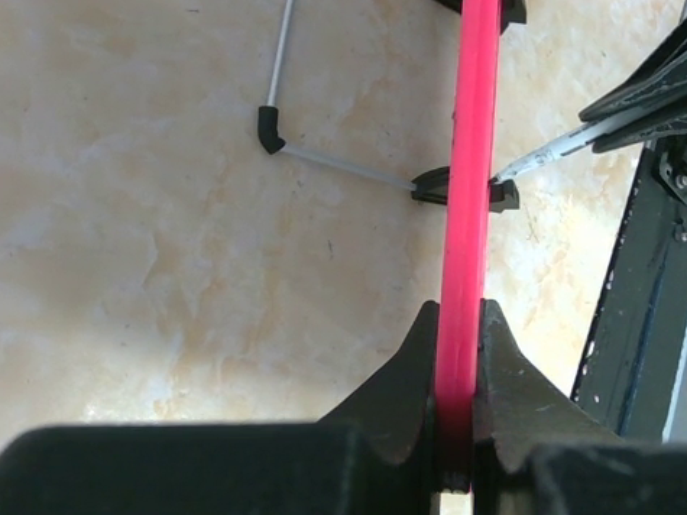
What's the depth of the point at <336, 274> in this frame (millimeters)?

370 mm

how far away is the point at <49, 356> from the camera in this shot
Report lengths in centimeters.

29.7 cm

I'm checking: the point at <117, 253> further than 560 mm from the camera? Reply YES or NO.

NO

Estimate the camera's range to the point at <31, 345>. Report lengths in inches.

11.6 in

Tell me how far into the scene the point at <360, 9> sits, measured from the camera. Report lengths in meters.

0.396 m

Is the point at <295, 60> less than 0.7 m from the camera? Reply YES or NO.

YES

